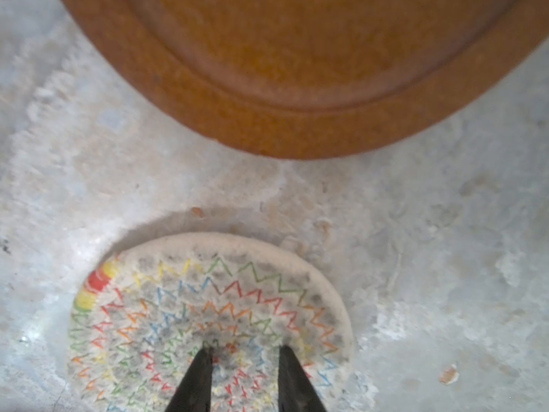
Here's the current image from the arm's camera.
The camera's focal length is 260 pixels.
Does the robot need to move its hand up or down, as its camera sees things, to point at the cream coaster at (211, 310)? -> up
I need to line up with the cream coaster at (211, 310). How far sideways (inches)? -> left by 0.3in
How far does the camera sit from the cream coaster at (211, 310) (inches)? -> 3.3in
